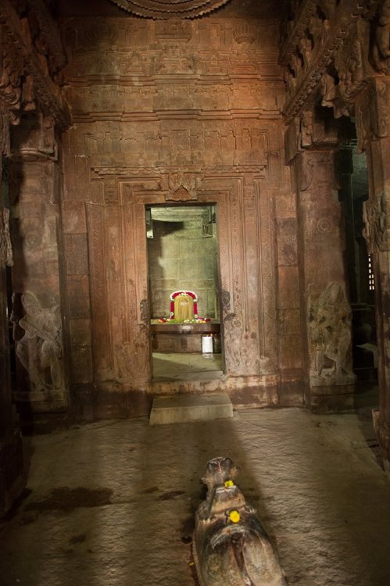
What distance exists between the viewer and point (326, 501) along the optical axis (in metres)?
3.34

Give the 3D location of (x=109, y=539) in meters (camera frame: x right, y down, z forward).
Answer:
(-0.68, 1.96, 2.97)

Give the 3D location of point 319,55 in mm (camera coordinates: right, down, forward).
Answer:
(1373, -2621, 4137)

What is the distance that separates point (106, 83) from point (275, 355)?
4.93 m

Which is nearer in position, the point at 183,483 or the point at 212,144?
the point at 183,483

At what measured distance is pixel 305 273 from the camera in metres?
5.54

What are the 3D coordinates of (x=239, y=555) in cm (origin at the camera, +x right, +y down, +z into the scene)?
(26, 152, 216)

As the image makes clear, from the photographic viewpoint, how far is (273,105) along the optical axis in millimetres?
5852

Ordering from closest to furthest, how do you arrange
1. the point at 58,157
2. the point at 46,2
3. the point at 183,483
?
the point at 183,483 → the point at 46,2 → the point at 58,157

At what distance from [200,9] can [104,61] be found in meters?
1.62

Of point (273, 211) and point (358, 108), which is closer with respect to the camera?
point (358, 108)

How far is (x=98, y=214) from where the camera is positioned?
5.74 meters

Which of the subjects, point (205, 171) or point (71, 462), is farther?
point (205, 171)

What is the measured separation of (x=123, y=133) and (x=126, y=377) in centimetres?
376

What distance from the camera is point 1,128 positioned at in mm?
3570

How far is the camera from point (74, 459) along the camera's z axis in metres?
4.36

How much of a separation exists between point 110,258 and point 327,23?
401cm

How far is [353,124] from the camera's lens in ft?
21.2

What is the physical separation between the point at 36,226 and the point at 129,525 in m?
3.96

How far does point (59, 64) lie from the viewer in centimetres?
514

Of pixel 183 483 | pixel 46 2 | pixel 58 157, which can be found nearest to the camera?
pixel 183 483

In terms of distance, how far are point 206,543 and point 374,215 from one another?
3166 millimetres

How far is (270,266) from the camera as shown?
594cm
